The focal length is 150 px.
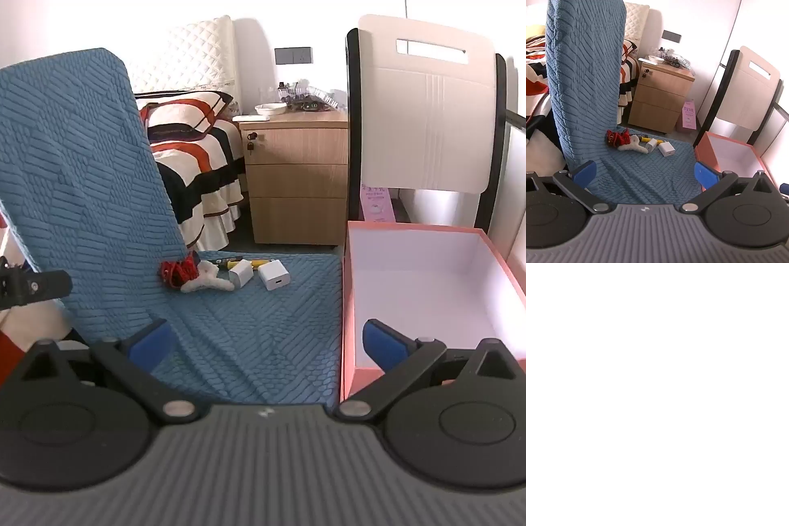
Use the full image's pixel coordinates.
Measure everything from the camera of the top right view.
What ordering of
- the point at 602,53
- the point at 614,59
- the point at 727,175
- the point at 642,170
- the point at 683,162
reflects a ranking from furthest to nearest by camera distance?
the point at 683,162
the point at 642,170
the point at 614,59
the point at 602,53
the point at 727,175

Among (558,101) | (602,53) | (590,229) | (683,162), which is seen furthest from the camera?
(683,162)

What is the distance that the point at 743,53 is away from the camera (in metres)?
0.479

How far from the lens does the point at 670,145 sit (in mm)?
628

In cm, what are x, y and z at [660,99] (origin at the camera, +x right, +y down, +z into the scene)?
(2.1, -25.0, 118.3)

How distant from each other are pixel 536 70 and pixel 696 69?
1404mm

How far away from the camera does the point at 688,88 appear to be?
1.118 metres

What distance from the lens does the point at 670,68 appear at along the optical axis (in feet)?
3.513

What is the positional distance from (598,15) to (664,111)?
103.9 centimetres

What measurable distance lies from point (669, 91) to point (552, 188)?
1129 millimetres

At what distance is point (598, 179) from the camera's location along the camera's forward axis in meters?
0.410

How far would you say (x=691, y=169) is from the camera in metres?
0.587

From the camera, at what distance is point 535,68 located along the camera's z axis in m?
0.442

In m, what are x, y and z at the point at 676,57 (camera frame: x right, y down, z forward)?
(0.169, -0.626, 1.174)

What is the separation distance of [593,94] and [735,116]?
0.595 meters

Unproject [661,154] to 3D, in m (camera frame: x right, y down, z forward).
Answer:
(0.017, 0.095, 0.612)

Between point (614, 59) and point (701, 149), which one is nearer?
point (614, 59)

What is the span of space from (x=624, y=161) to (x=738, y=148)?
1.812 ft

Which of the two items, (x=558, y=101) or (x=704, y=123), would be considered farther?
(x=704, y=123)

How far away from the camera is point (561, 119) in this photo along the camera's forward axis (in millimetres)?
221

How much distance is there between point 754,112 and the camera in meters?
0.618

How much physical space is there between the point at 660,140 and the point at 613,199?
1.086ft
